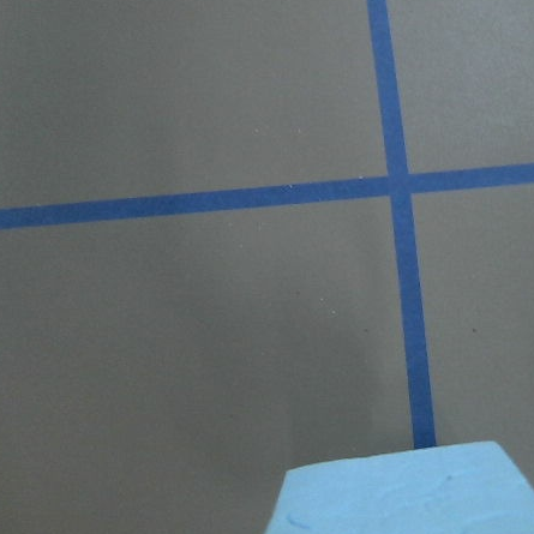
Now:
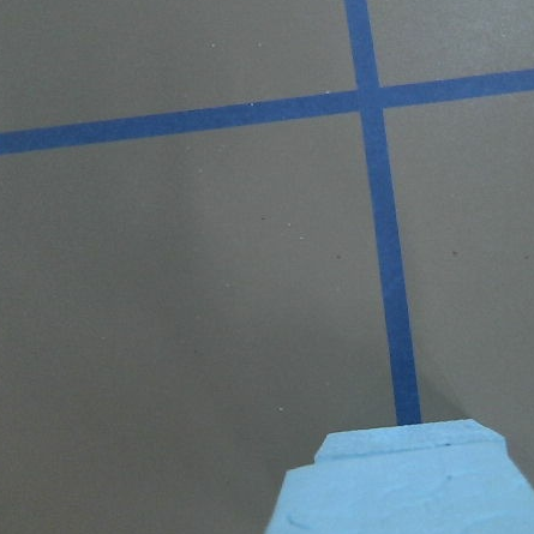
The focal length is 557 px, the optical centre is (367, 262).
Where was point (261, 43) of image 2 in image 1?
[300, 129]
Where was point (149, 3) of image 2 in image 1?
[198, 88]
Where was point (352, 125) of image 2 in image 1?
[382, 208]
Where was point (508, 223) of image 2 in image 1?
[524, 305]
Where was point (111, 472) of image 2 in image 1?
[148, 529]
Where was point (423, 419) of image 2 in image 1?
hidden
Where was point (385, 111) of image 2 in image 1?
[413, 196]
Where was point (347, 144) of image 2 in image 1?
[377, 226]
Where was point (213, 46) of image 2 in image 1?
[256, 130]
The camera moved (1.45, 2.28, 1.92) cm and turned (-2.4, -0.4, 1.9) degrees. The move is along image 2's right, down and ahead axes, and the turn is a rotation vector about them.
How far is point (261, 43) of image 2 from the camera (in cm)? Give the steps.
Same point in image 1: (300, 129)
Lens distortion: small
Corrected for the turn = (300, 129) rotated by (2.4, 0.4, -1.9) degrees = (298, 106)
Shift in y = 106 - 43 = 63 px
Pixels from centre = 106 - 262 = -156 px
Depth = (focal length · move down - pixels from centre · move ahead) / shift = (557 · 2.28 - (-156) · 1.92) / 63 = (1269.96 - (-299.52)) / 63 = 1569.48 / 63 = 24.9 cm
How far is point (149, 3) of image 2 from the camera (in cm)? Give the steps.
Same point in image 1: (198, 88)
Lens distortion: small
Corrected for the turn = (198, 88) rotated by (2.4, 0.4, -1.9) degrees = (194, 68)
Shift in y = 68 - 3 = 65 px
Pixels from centre = 68 - 262 = -194 px
Depth = (focal length · move down - pixels from centre · move ahead) / shift = (557 · 2.28 - (-194) · 1.92) / 65 = (1269.96 - (-372.48)) / 65 = 1642.44 / 65 = 25.3 cm
